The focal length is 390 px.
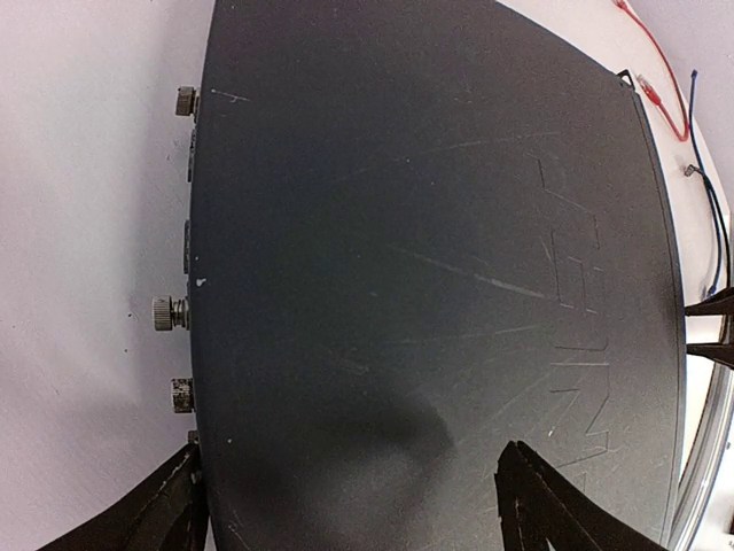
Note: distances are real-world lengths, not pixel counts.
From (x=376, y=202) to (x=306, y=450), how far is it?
69 mm

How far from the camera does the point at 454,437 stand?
10.8cm

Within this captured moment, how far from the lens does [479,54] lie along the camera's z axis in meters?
0.141

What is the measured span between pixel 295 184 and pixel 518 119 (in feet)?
0.334

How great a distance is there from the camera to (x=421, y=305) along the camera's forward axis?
0.109 metres

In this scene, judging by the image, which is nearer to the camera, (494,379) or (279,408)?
(279,408)

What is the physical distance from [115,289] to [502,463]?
130 mm

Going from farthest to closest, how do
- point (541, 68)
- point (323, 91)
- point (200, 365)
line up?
point (541, 68) → point (323, 91) → point (200, 365)

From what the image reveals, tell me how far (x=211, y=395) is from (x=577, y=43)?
388mm

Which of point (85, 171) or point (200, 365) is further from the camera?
point (85, 171)

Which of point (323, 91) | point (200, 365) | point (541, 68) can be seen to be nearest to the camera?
point (200, 365)

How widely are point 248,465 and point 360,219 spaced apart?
0.228 ft

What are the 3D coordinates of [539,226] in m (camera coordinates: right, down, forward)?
(0.070, -0.016, 0.138)

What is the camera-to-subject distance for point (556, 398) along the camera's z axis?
0.130m

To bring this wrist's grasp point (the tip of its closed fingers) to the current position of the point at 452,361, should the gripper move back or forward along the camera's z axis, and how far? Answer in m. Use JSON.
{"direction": "forward", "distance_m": 0.018}

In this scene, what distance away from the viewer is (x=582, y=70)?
0.182 meters

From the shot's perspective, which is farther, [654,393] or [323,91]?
[654,393]

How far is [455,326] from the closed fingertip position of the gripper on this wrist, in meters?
0.051

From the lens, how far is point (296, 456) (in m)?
0.088

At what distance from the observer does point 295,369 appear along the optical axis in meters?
0.092

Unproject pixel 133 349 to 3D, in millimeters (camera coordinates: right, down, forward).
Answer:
(-73, 27, 113)

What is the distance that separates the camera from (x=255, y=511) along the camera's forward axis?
0.081m

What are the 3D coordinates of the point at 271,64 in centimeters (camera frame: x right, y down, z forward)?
(-2.5, -5.9, 10.1)

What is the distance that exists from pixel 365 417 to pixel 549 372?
0.077m

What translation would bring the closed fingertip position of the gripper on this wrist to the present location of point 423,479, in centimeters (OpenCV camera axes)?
(2.0, 0.8, 0.9)

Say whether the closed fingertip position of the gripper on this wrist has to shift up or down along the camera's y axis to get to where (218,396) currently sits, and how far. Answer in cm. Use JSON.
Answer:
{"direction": "up", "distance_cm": 2.3}

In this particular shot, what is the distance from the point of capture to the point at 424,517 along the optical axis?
10.0 cm
